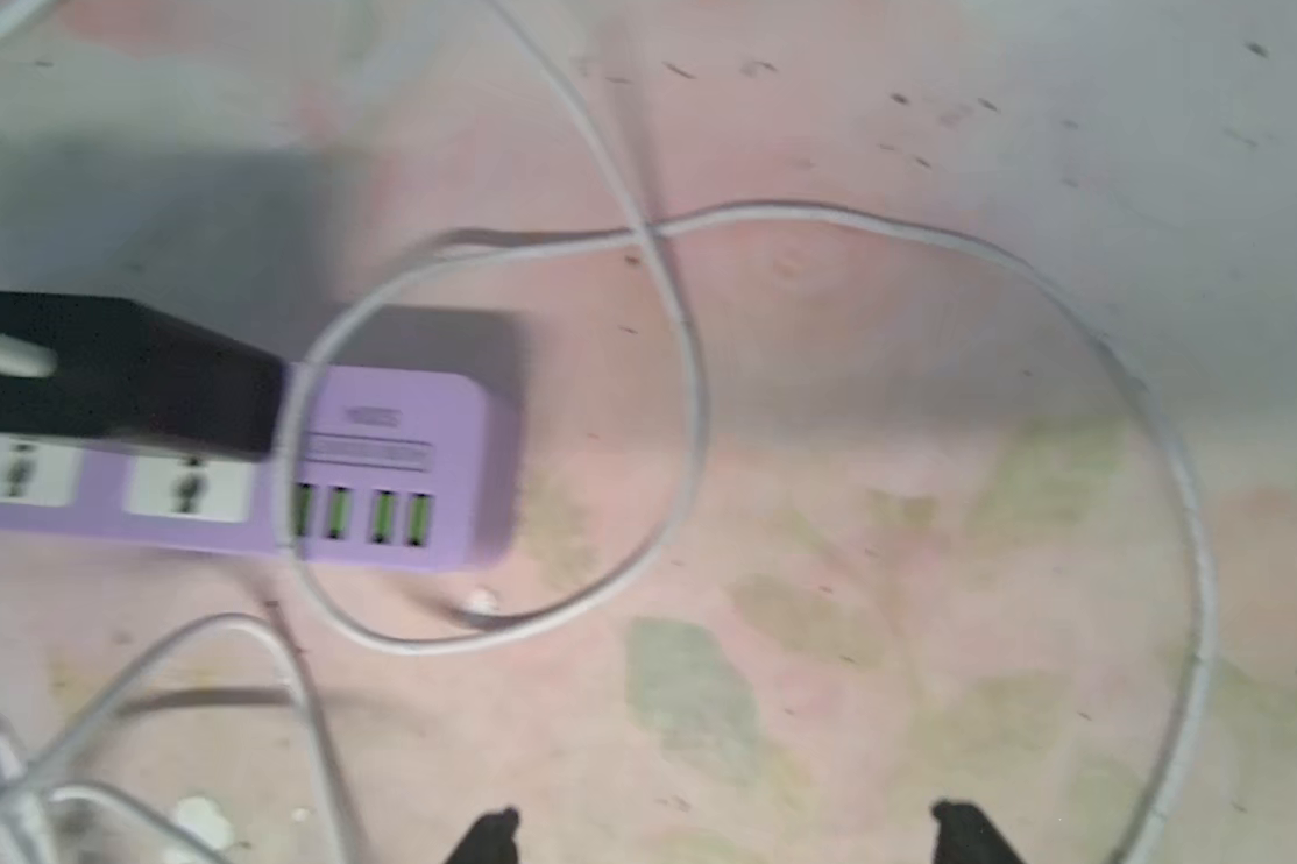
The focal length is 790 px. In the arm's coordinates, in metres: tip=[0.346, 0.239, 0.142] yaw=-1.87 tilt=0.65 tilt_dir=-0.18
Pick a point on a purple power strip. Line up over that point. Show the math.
Purple power strip: at (408, 438)
Where the gripper would land: (754, 675)
Error right in the image: about -0.090 m
Error up in the image: about 0.059 m
Image right, in the arm's axes = (cos(yaw), sin(yaw)) = (cos(-1.87), sin(-1.87)) = (-0.295, -0.956)
Image up, in the arm's axes = (-sin(yaw), cos(yaw)) = (0.956, -0.295)
Move = error right * image right + error up * image up = -0.090 * (-0.295, -0.956) + 0.059 * (0.956, -0.295) = (0.083, 0.069) m
Target = tip + move = (0.346, 0.239) + (0.083, 0.069) = (0.429, 0.308) m
Distance to move = sqrt(0.083^2 + 0.069^2) = 0.108 m
Already lined up (within 0.02 m)? 0.108 >= 0.02, so no
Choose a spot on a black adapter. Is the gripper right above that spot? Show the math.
Black adapter: at (158, 384)
Where the gripper would land: (754, 675)
Error right in the image: about -0.123 m
Error up in the image: about 0.064 m
Image right, in the arm's axes = (cos(yaw), sin(yaw)) = (cos(-1.87), sin(-1.87)) = (-0.295, -0.956)
Image up, in the arm's axes = (-sin(yaw), cos(yaw)) = (0.956, -0.295)
Move = error right * image right + error up * image up = -0.123 * (-0.295, -0.956) + 0.064 * (0.956, -0.295) = (0.097, 0.099) m
Target = tip + move = (0.346, 0.239) + (0.097, 0.099) = (0.443, 0.338) m
Distance to move = sqrt(0.097^2 + 0.099^2) = 0.139 m
Lined up (within 0.02 m)? 0.139 >= 0.02, so no
